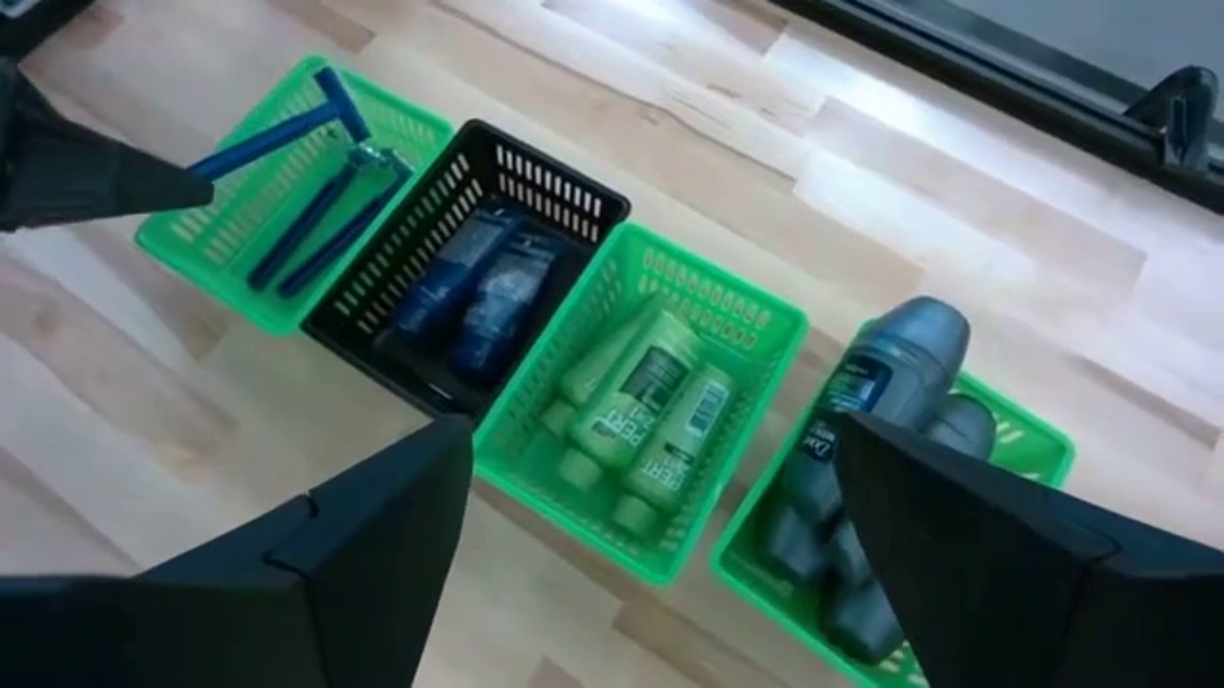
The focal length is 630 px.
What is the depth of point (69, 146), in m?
0.251
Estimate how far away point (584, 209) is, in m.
0.363
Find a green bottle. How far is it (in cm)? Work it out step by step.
Pixel: (664, 467)
Edges: (633, 529), (714, 367)
Apparent size = √((714 − 633)² + (529 − 367)²) = 181 px
Real size ≈ 9.5 cm
Distance = focal length × real size ÷ apparent size = 630 × 9.5 ÷ 181 = 33.1 cm
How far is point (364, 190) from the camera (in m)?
0.406
